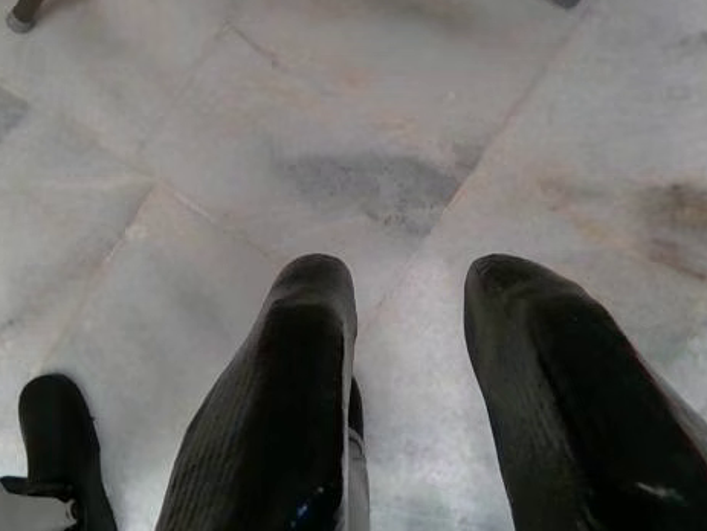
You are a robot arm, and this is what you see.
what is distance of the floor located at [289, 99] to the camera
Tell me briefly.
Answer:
The camera sees the floor located at [289, 99] at a depth of 68.4 centimeters.
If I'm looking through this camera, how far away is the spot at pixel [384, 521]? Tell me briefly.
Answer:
The spot at pixel [384, 521] has a depth from the camera of 64.4 centimeters.
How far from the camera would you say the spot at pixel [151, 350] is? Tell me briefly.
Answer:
The z-distance from the camera to the spot at pixel [151, 350] is 65.7 centimeters.
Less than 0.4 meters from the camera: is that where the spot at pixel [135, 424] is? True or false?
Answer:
false
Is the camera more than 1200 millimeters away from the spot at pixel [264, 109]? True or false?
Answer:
false
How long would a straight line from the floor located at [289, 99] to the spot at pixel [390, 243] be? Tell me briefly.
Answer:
Straight-line distance, the floor located at [289, 99] to the spot at pixel [390, 243]: 19.7 centimeters.
